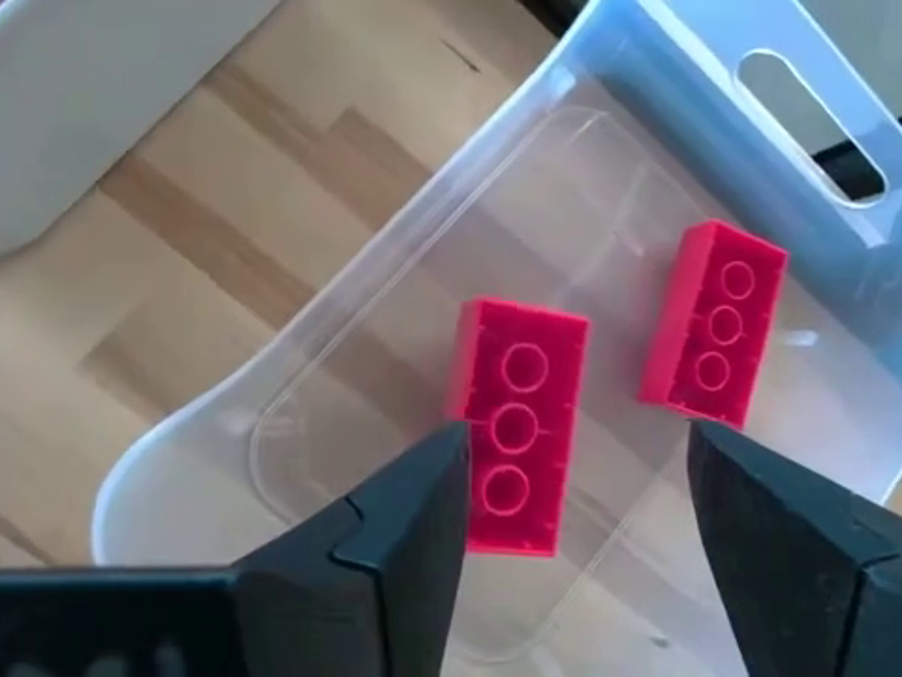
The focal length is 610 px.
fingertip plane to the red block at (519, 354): 0.05 m.
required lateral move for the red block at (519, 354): Left.
